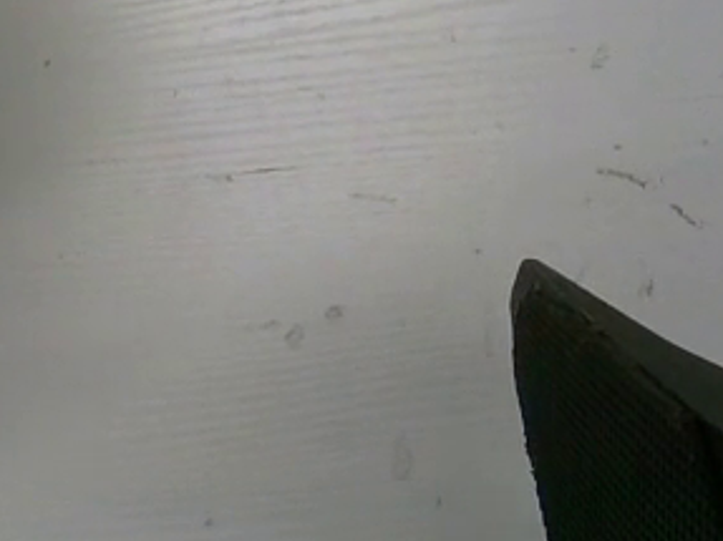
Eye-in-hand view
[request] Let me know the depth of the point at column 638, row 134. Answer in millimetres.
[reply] 323 mm
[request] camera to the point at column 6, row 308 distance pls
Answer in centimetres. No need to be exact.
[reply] 34 cm
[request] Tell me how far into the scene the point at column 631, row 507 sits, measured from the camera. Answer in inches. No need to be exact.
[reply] 4 in
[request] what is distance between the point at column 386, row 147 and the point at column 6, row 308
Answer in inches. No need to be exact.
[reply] 6 in
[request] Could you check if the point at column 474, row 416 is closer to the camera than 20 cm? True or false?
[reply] false
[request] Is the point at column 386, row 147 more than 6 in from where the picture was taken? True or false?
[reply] true
